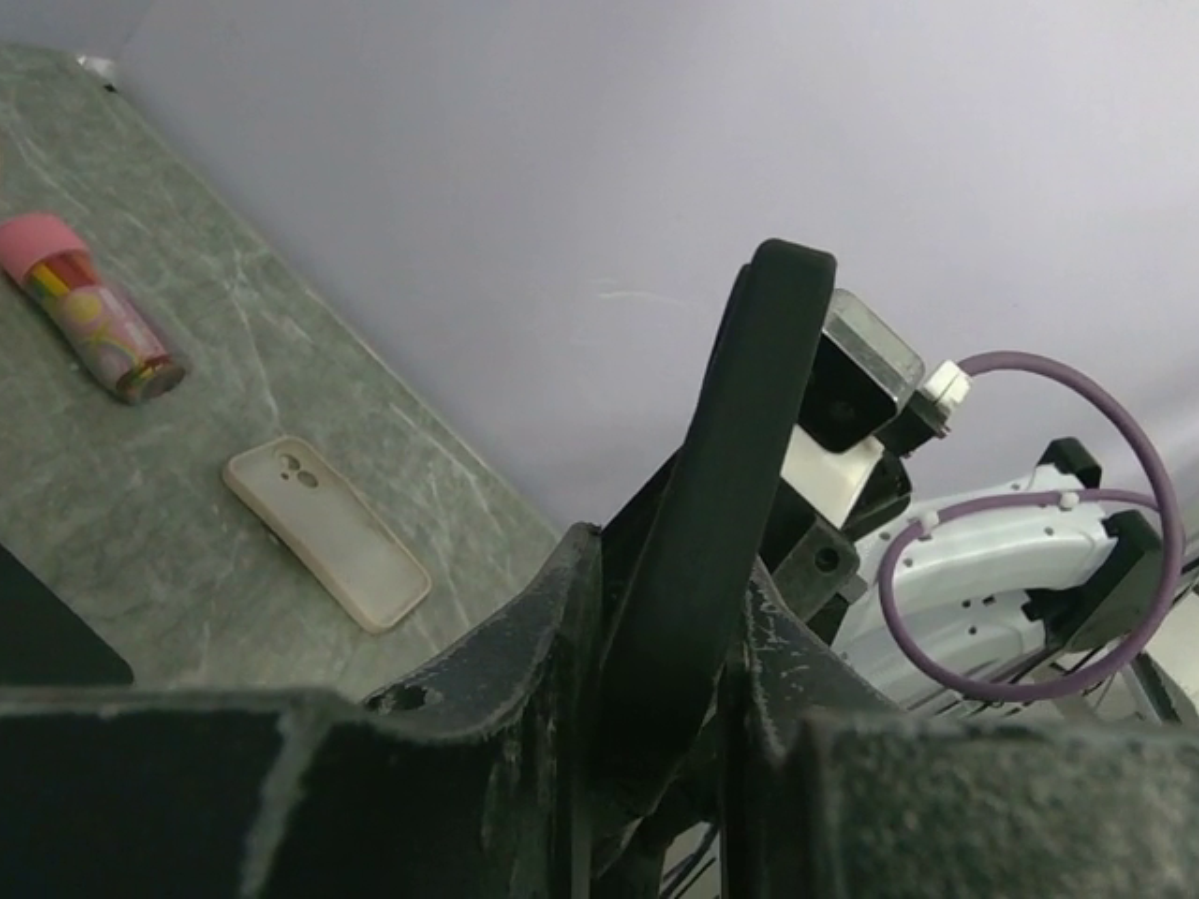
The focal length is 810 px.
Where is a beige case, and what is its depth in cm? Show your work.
Pixel: (281, 478)
Edges: (255, 450), (408, 611)
Size in the image = sqrt((408 - 255)^2 + (611 - 450)^2) = 222 px
Physical size: about 15.4 cm
Depth = focal length * physical size / size in the image = 810 * 15.4 / 222 = 56.2 cm
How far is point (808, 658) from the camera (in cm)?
8.9
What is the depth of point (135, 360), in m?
0.477
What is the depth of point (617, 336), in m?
0.777
